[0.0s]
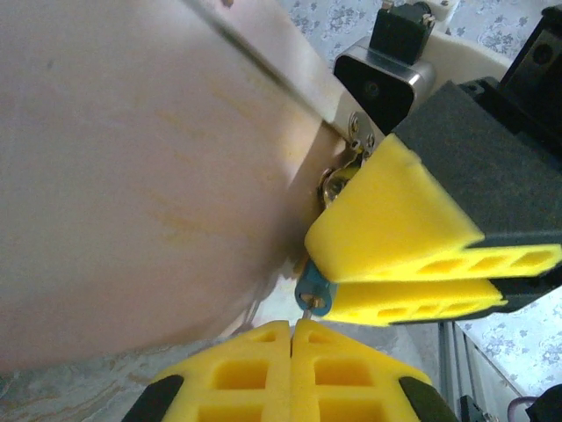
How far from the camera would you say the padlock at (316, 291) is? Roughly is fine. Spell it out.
ten centimetres

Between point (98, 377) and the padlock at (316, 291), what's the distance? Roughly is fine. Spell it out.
fourteen centimetres

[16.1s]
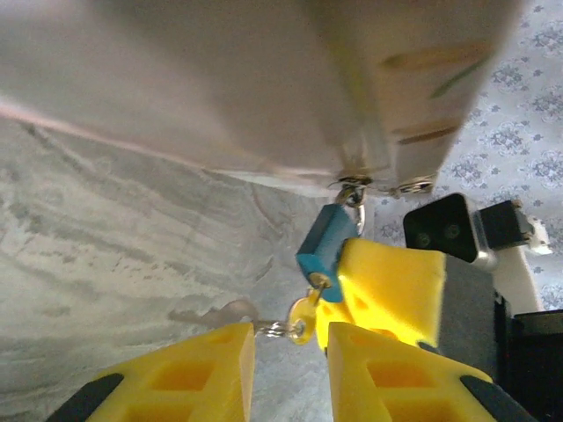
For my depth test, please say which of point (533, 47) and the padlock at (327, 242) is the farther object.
point (533, 47)

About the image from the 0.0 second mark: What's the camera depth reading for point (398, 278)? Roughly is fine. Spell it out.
nine centimetres

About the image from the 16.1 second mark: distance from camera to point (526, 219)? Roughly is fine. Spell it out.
eighteen centimetres

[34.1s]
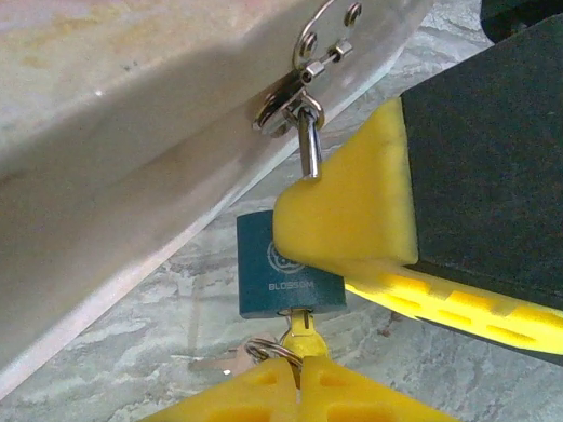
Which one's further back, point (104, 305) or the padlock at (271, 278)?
point (104, 305)

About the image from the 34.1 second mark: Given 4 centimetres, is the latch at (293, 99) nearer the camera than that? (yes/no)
no

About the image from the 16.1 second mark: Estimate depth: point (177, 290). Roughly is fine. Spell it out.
twelve centimetres

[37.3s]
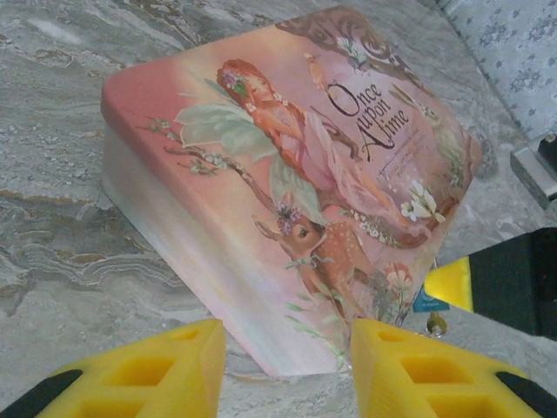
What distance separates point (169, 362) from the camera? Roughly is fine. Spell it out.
seven centimetres

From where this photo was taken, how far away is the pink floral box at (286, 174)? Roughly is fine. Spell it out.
seventeen centimetres

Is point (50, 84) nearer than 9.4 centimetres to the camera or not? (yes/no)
no

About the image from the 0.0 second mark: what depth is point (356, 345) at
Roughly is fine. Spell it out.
eight centimetres

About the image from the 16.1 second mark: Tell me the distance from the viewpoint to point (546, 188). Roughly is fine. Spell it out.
fifty-nine centimetres

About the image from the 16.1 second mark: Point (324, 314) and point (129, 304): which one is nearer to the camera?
point (129, 304)

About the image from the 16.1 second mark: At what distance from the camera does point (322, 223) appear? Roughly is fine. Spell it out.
twelve centimetres

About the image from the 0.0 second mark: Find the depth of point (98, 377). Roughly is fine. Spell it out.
seventeen centimetres

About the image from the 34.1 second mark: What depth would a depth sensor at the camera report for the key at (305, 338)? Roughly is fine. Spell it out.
ten centimetres

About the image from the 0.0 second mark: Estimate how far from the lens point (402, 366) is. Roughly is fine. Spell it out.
seven centimetres

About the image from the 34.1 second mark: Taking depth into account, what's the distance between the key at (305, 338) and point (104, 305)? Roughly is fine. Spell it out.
six centimetres

